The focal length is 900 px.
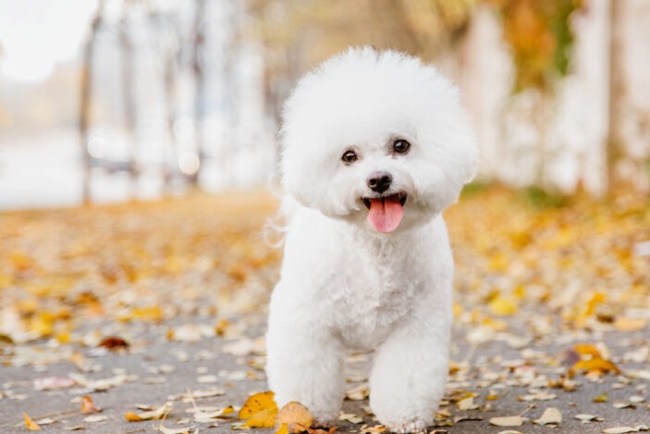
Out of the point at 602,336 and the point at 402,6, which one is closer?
the point at 602,336

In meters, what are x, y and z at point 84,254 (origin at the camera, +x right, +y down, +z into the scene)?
(-2.52, 0.39, 9.56)

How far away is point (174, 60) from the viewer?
972 inches

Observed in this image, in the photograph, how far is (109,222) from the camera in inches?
526

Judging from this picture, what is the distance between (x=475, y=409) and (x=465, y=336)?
1.66 m

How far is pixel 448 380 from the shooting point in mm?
4648

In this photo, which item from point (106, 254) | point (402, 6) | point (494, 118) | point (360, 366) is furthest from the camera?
point (402, 6)

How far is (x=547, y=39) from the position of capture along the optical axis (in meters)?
14.9

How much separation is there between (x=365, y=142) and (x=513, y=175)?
14.6 m

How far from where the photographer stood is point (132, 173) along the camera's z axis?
2275 centimetres

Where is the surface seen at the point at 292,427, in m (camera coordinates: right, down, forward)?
(-0.13, 0.86, 3.66)

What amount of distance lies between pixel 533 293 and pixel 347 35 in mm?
26454

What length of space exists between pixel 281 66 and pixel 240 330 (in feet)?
98.4

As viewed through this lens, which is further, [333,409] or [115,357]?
[115,357]

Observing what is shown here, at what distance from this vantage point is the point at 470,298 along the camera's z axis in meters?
7.04

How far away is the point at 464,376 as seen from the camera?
4.71 metres

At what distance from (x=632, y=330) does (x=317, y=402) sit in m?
2.70

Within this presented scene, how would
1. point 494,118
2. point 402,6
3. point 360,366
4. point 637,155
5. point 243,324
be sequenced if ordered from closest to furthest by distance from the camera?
1. point 360,366
2. point 243,324
3. point 637,155
4. point 494,118
5. point 402,6

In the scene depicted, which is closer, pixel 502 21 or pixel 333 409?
pixel 333 409

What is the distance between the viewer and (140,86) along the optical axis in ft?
211

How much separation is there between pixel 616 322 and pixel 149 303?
136 inches

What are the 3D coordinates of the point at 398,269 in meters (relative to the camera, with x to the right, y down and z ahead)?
(0.30, 0.21, 3.64)

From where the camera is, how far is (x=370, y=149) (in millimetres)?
3419
